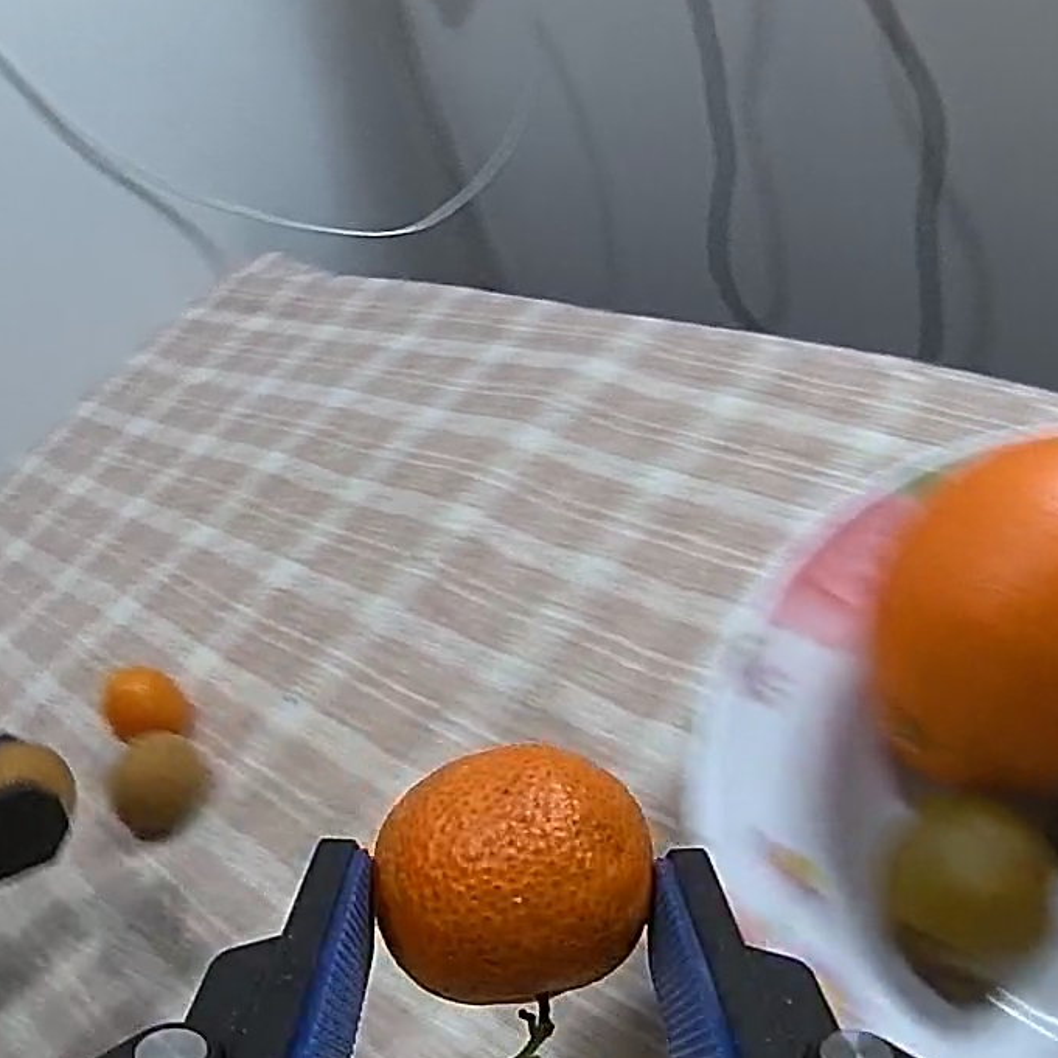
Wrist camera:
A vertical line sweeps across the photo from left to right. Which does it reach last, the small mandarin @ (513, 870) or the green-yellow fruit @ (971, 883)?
the green-yellow fruit
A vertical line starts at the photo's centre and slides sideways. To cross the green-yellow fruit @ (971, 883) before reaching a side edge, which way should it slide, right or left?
right
